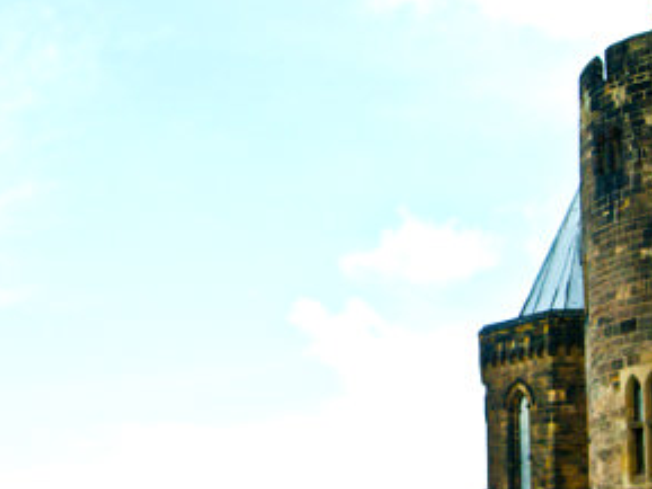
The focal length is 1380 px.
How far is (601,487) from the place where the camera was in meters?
25.9

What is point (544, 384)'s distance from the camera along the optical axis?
35131 millimetres

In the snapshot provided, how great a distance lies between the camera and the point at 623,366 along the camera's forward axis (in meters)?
25.6

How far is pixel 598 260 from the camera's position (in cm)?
2665

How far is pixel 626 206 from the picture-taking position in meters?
26.1

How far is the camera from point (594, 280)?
2677 cm

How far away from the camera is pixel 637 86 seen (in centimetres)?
2650

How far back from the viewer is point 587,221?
27223mm

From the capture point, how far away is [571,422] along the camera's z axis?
1364 inches

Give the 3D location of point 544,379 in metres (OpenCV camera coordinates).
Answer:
(5.59, 3.44, 35.19)
